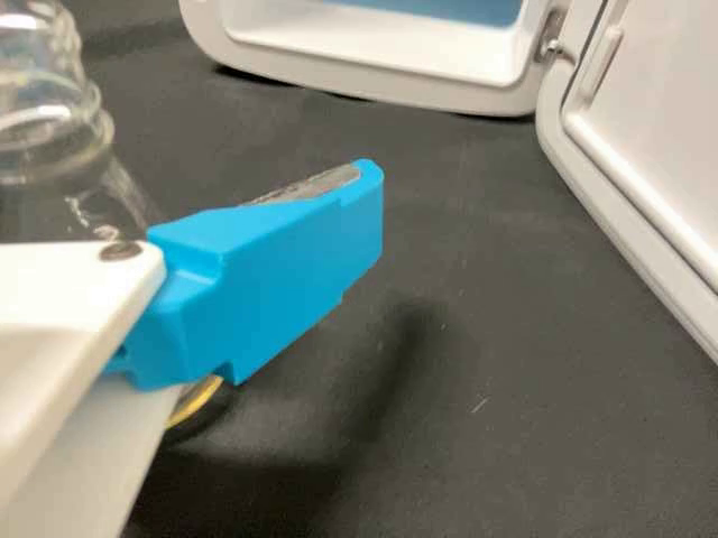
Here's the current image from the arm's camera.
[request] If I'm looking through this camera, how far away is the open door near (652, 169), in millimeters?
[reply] The depth is 246mm.
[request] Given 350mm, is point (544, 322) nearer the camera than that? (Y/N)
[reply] Y
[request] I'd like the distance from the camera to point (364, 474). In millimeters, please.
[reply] Its depth is about 181mm.
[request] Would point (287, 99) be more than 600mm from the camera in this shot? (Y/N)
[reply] N
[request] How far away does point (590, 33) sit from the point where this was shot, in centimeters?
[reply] Somewhere near 26.8cm.
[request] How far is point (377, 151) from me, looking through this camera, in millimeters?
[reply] I'd say 318mm.
